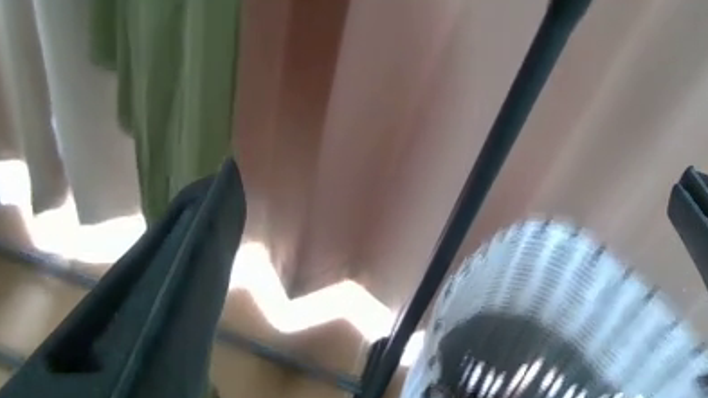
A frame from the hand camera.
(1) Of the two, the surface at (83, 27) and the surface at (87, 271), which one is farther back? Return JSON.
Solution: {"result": "surface at (87, 271)"}
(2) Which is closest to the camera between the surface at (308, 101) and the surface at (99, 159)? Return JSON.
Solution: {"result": "surface at (308, 101)"}
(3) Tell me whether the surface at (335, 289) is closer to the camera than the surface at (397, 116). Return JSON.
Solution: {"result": false}
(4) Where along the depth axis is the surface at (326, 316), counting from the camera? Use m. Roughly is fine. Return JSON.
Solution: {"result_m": 0.99}
